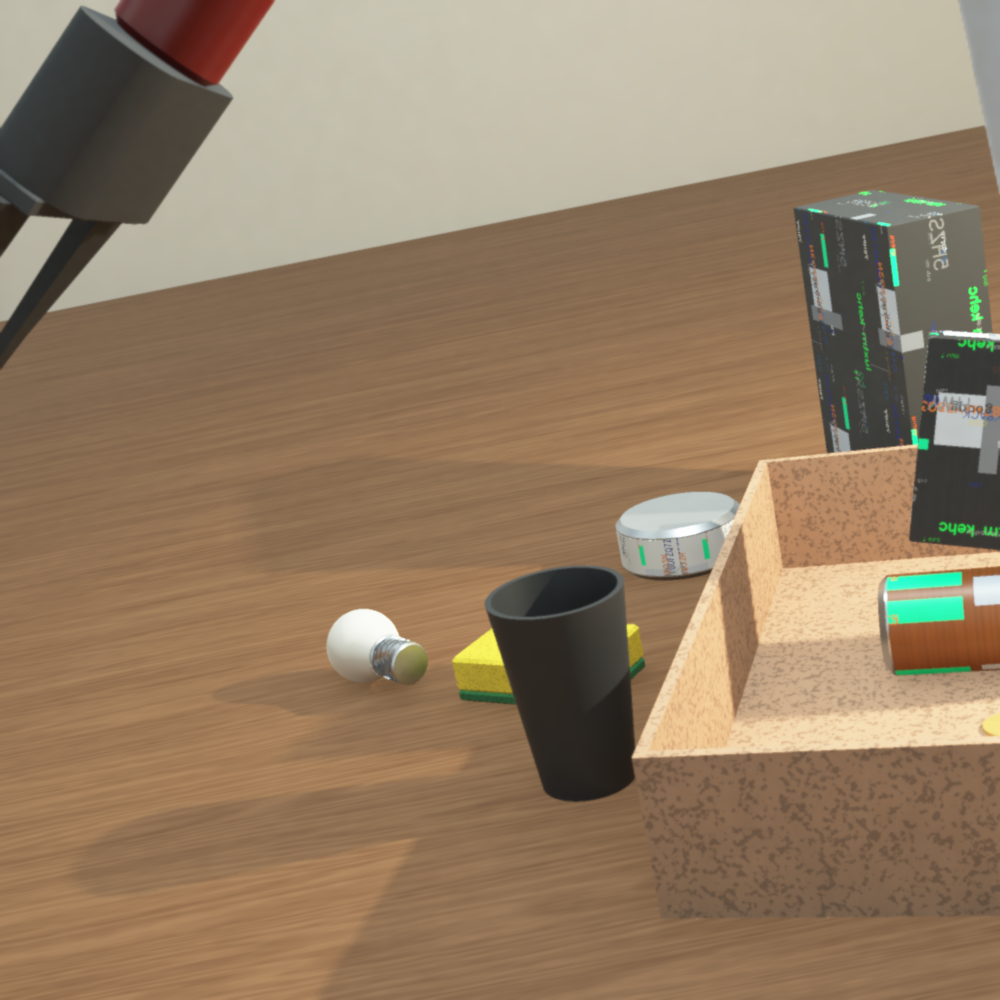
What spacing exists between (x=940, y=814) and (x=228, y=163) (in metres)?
2.684

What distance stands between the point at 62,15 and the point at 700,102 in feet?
4.030

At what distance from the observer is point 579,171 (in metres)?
3.133

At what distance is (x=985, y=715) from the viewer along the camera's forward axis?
30.61 inches

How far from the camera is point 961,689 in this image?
80.9cm

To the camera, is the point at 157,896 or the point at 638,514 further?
the point at 638,514

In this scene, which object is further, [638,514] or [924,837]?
[638,514]

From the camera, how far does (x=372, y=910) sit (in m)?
0.717

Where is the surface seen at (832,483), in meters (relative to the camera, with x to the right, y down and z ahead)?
(0.207, -0.010, 0.993)

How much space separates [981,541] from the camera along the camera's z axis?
31.17 inches

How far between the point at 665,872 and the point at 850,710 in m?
0.193

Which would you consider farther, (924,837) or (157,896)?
(157,896)

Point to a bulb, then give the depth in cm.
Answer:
(373, 650), 94.4 cm

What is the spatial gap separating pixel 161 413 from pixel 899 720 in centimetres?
130.7

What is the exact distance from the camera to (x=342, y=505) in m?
1.376

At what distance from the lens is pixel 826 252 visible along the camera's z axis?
105.2cm

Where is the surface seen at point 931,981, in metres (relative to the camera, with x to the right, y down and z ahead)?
(0.160, 0.179, 0.592)

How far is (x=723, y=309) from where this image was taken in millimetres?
1881
